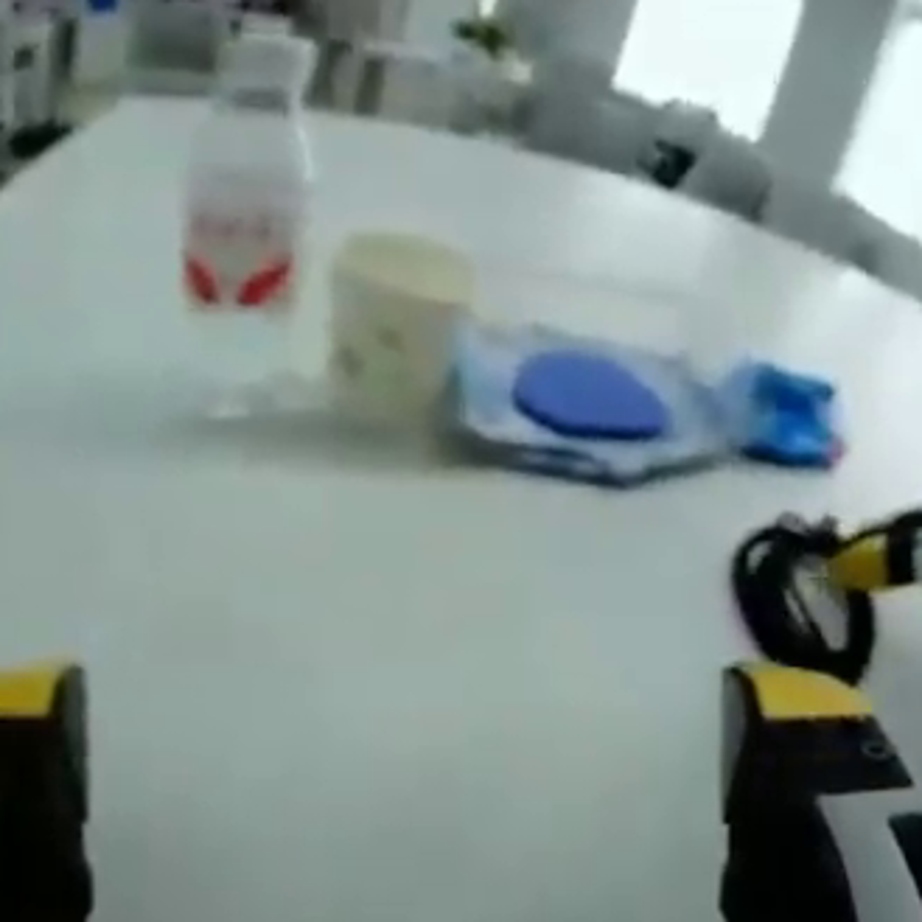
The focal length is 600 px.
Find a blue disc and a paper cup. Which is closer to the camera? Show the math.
Blue disc: pixel (575, 393), depth ≈ 34.1 cm
Paper cup: pixel (402, 290), depth ≈ 24.6 cm
Comparison: 24.6 < 34.1
Closer to the camera: paper cup
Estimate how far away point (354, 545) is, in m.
0.240
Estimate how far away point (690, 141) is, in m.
2.327
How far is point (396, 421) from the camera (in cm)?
29.1
